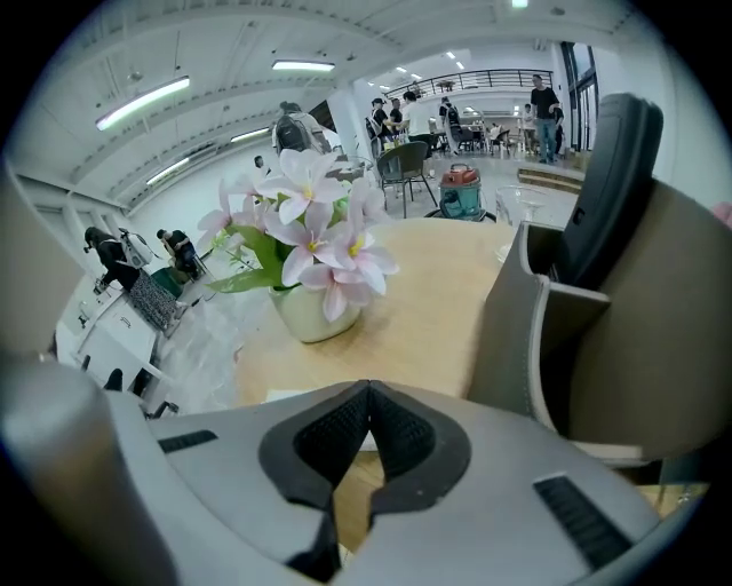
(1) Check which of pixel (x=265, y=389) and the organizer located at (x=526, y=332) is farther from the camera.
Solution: pixel (x=265, y=389)
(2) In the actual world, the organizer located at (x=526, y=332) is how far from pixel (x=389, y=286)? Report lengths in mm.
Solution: 191 mm
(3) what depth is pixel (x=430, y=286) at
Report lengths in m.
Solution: 0.228 m
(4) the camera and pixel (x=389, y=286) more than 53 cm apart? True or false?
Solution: false
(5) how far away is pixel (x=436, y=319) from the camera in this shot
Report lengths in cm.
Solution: 19.0 cm
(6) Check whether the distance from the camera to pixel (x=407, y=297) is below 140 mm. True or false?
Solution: false
